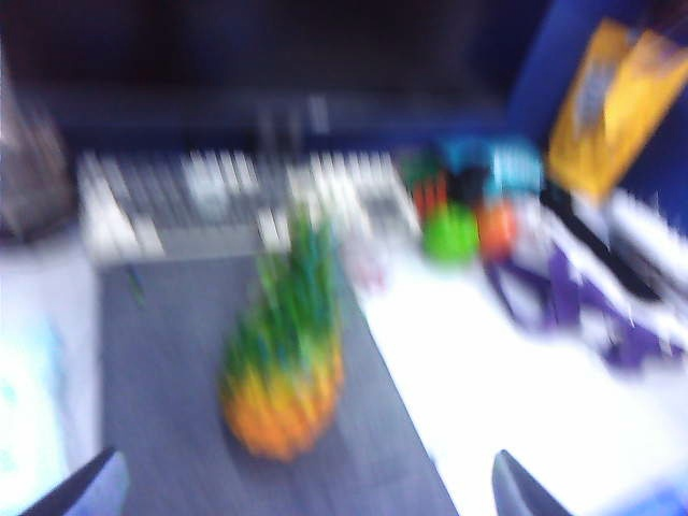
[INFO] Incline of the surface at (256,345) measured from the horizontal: 58 degrees
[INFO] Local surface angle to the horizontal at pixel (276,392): 72 degrees
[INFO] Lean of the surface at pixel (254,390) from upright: 17 degrees
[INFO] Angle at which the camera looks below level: 40 degrees
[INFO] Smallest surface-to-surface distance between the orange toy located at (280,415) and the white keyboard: 19.3 cm
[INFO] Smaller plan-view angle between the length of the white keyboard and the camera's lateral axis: 22 degrees
